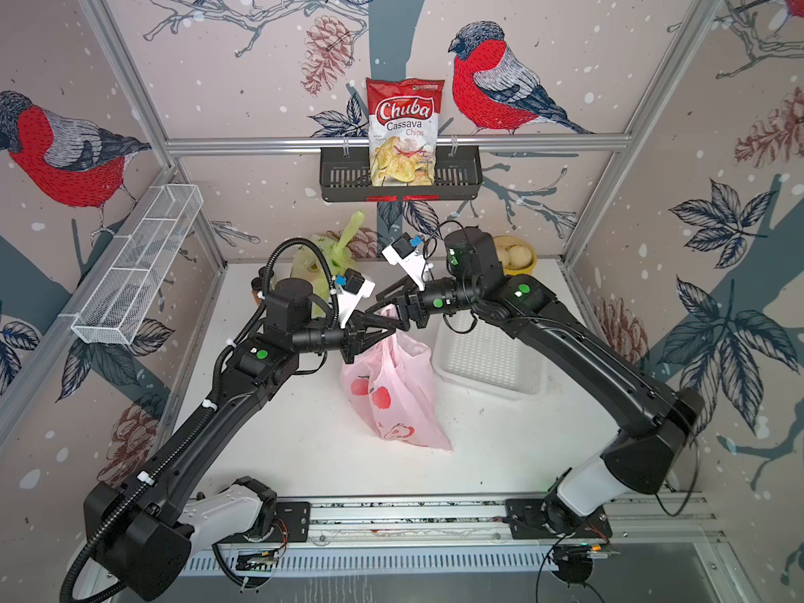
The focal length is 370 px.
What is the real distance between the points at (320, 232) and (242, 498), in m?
0.805
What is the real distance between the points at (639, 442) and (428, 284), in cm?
34.0
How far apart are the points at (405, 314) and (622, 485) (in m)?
0.366
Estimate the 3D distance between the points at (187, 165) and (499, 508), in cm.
115.2
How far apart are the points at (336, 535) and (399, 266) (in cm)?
56.3
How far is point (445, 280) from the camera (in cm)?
59.0
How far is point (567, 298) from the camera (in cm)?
115.1
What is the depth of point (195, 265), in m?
1.139
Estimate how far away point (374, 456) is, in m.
0.835
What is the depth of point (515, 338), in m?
0.525
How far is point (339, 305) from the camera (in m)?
0.588
